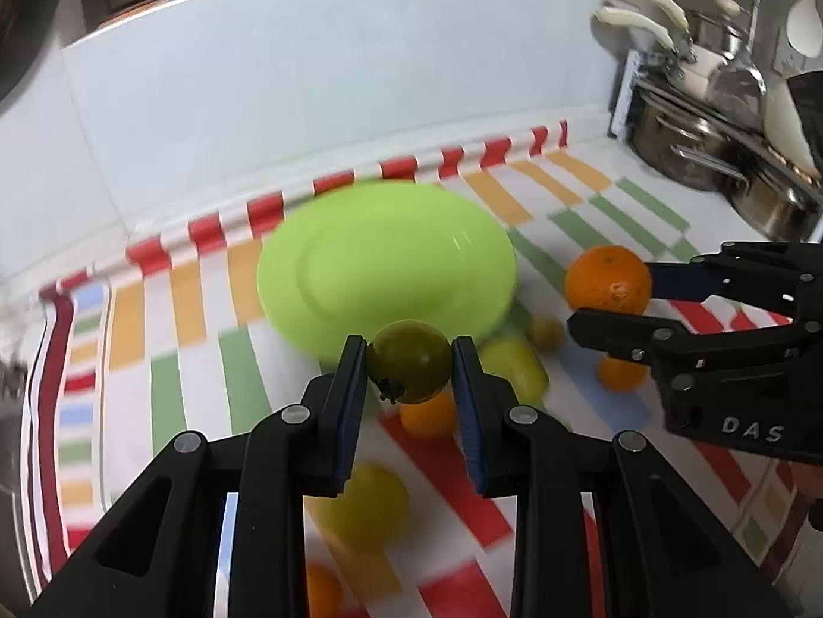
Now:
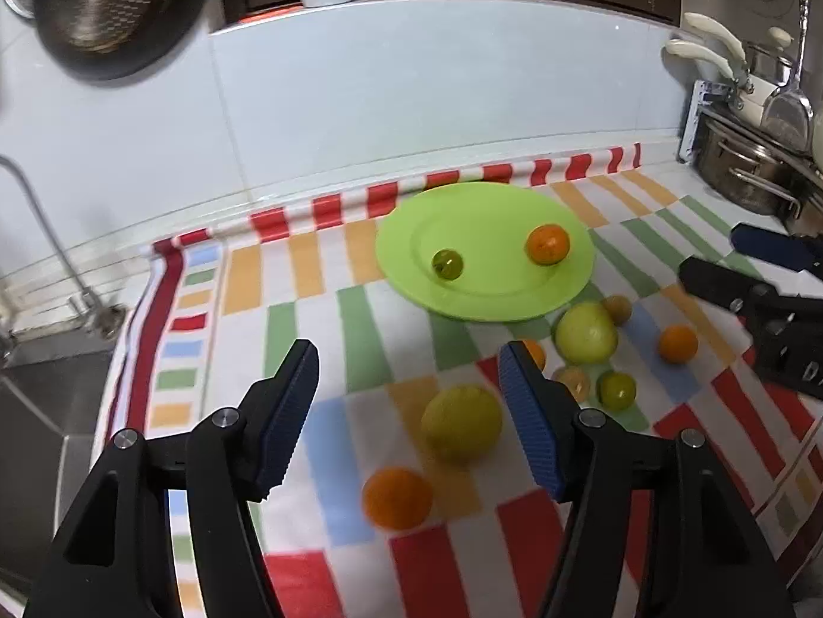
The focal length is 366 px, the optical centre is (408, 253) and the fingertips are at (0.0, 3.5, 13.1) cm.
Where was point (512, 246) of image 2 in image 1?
[416, 262]
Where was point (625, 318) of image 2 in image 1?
[557, 340]
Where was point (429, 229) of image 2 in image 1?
[318, 250]
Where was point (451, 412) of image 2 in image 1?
[352, 496]
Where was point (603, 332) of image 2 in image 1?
[527, 376]
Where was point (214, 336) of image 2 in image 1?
[104, 399]
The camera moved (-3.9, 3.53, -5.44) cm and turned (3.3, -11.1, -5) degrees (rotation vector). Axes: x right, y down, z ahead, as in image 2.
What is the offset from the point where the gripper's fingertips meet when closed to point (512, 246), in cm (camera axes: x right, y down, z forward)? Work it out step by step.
Same point in image 1: (416, 262)
Lens distortion: small
Without the rotation = (416, 262) rotated by (-3.3, 11.1, 5) degrees = (486, 287)
Shift in y = 287 - 246 = 41 px
Pixels from centre = 287 - 253 = 34 px
Depth = (focal length * move down - pixels from centre * move ahead) / shift = (366 * 3.53 - 34 * (-5.44)) / 41 = (1291.98 - (-184.96)) / 41 = 1476.94 / 41 = 36.0 cm
Right of the camera: about 10.5 cm
Down from the camera: about -0.7 cm
Offset = (right, down, depth) - fingertips = (10.5, -0.7, 36.0) - (0.0, 3.5, 13.1) = (10.5, -4.2, 22.9) cm
Between the fingers? no
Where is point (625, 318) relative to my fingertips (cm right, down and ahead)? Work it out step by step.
Same point in image 1: (557, 340)
Lens distortion: large, but it has little effect on this depth
Without the rotation = (557, 340) rotated by (-3.3, 11.1, 5) degrees = (641, 391)
Shift in y = 391 - 318 = 73 px
Pixels from centre = 391 - 253 = 138 px
Depth = (focal length * move down - pixels from centre * move ahead) / shift = (366 * 3.53 - 138 * (-5.44)) / 73 = (1291.98 - (-750.72)) / 73 = 2042.7 / 73 = 28.0 cm
Right of the camera: about 19.3 cm
Down from the camera: about 5.7 cm
Offset = (right, down, depth) - fingertips = (19.3, 5.7, 28.0) - (0.0, 3.5, 13.1) = (19.3, 2.2, 14.9) cm
Between the fingers? no
